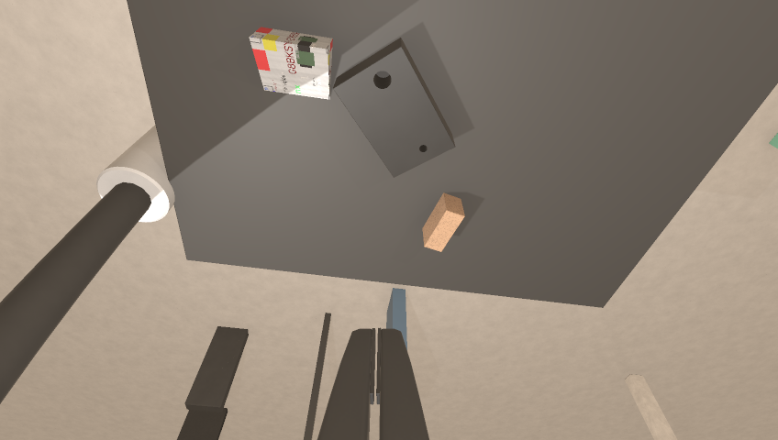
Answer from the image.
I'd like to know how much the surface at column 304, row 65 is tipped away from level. approximately 32°
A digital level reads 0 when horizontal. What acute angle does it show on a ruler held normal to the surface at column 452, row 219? approximately 90°
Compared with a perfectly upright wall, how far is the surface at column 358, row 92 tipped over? approximately 90°
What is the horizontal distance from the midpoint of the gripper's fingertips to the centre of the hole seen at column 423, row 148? approximately 9.9 centimeters
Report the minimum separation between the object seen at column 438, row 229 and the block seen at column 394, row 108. approximately 7.3 centimeters
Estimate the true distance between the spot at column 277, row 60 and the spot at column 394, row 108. approximately 12.9 centimeters
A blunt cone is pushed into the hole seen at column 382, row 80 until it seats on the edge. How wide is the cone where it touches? approximately 1.8 centimeters
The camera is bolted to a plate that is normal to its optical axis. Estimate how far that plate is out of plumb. approximately 52°
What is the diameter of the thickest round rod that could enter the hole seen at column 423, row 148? approximately 0.9 centimeters
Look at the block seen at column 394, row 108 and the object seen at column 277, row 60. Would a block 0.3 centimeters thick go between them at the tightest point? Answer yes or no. yes
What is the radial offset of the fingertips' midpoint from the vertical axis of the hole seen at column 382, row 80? approximately 1.3 centimeters
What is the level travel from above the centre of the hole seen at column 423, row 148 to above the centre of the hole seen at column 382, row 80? approximately 9.1 centimeters
